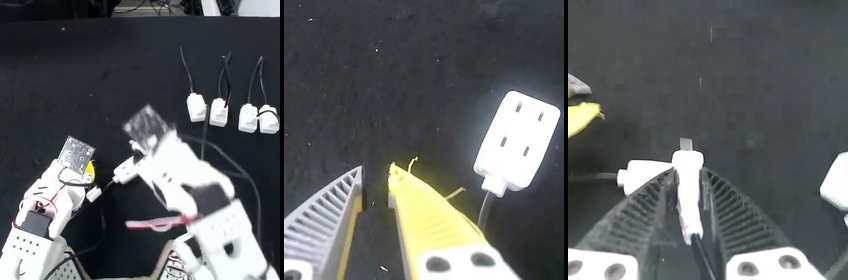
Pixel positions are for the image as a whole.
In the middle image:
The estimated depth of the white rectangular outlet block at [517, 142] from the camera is 0.15 meters.
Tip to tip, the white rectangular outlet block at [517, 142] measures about 0.06 meters.
